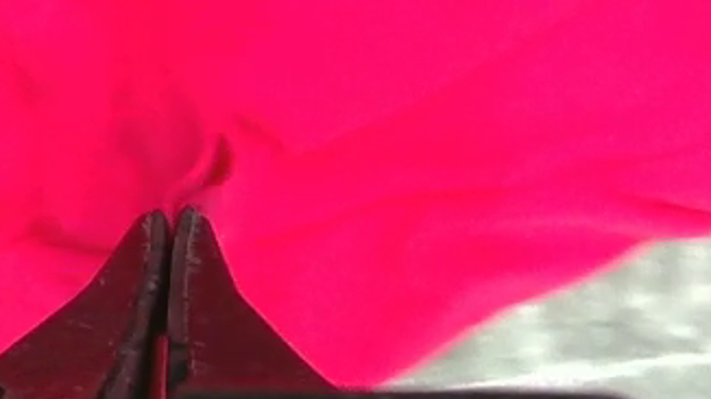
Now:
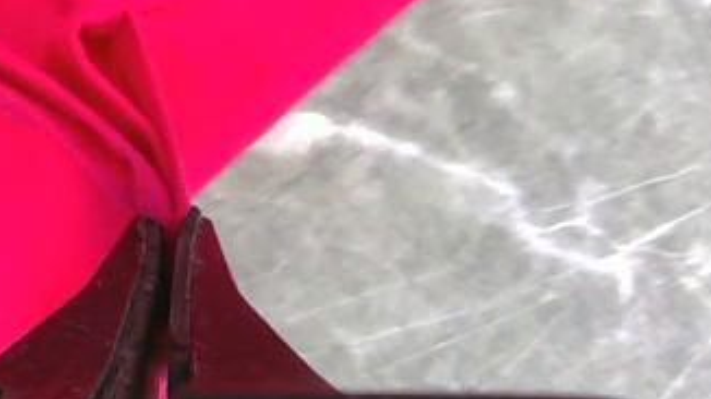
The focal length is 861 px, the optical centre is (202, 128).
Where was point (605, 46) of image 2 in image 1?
out of view
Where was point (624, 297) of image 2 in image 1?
out of view
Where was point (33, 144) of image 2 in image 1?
out of view
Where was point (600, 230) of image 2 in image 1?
out of view
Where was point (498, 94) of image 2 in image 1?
out of view
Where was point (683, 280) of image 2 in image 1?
out of view
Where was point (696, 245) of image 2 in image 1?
out of view
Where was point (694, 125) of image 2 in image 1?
out of view
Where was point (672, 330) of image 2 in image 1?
out of view
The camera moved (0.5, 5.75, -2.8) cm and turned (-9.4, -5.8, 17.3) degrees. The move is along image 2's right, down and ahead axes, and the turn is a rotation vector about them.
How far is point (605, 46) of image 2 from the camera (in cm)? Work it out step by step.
Same point in image 1: out of view, so can't triangulate
Estimated depth ~ 26.7 cm
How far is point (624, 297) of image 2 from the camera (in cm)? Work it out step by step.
Same point in image 1: out of view, so can't triangulate
Estimated depth ~ 30.6 cm
